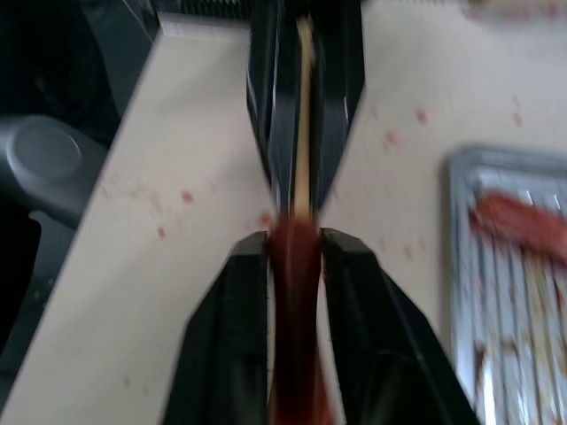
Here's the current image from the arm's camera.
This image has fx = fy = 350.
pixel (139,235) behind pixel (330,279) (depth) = 8.8 centimetres
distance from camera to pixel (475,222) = 17.4 centimetres
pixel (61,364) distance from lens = 14.6 centimetres
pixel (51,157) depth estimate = 32.5 centimetres
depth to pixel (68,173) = 33.3 centimetres
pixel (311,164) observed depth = 10.3 centimetres
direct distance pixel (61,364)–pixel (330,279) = 13.0 centimetres
